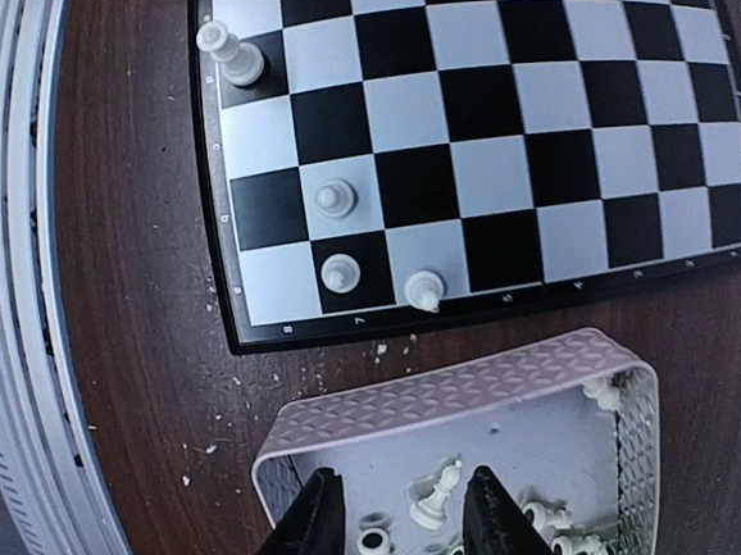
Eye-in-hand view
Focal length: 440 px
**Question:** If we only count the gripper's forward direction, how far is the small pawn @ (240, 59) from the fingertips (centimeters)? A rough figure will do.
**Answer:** Looks like 11 centimeters.

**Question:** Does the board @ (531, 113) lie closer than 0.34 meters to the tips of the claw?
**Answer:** Yes

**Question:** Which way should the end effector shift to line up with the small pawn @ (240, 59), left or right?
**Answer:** The small pawn @ (240, 59)? left.

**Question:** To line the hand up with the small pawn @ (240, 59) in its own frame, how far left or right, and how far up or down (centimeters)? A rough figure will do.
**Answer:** Move the gripper 7 centimeters left and 10 centimeters up.

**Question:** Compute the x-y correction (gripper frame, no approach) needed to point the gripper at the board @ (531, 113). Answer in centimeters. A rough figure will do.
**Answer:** The in-plane displacement from the gripper axis to the board @ (531, 113) amounts to 5 centimeters right and 7 centimeters up.

